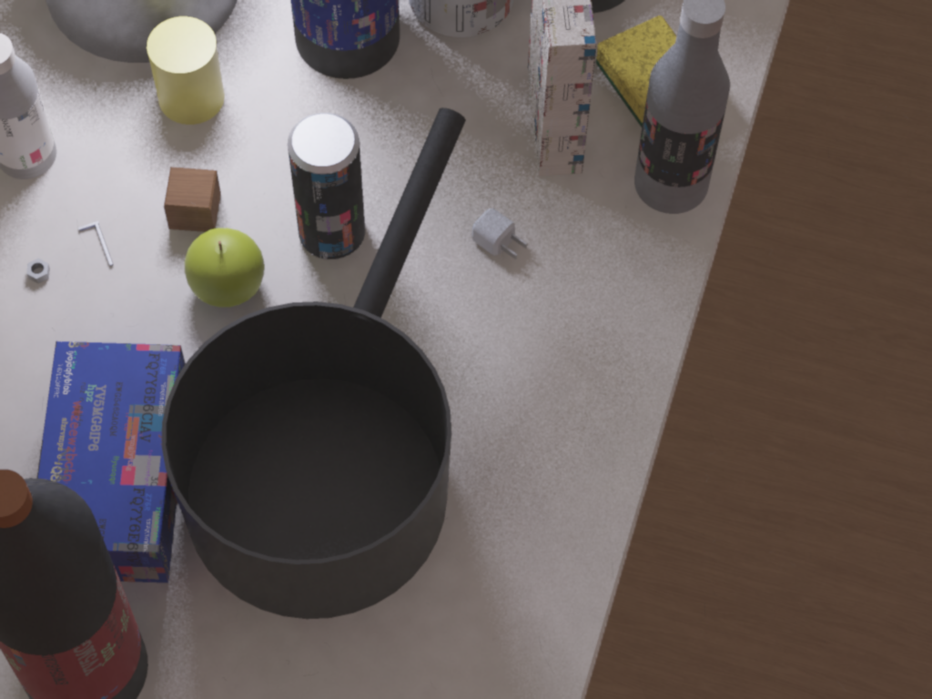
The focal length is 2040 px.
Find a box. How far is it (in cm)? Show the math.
Pixel: (116, 446)
Opposite edges: (40, 456), (164, 464)
Span in the image = √((164 − 40)² + (464 − 456)²) = 124 px
True span ≈ 8.9 cm
Depth = focal length × true span ÷ span in the image = 2040 × 8.9 ÷ 124 = 146.4 cm
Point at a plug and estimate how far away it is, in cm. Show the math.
Pixel: (495, 233)
Opposite edges: (488, 252), (511, 220)
Span in the image = √((511 − 488)² + (252 − 220)²) = 39 px
True span ≈ 3.0 cm
Depth = focal length × true span ÷ span in the image = 2040 × 3.0 ÷ 39 = 156.9 cm
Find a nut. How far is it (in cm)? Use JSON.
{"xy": [35, 266], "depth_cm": 158.8}
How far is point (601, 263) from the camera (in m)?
1.599
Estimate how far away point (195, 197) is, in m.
1.580
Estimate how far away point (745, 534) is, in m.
2.504
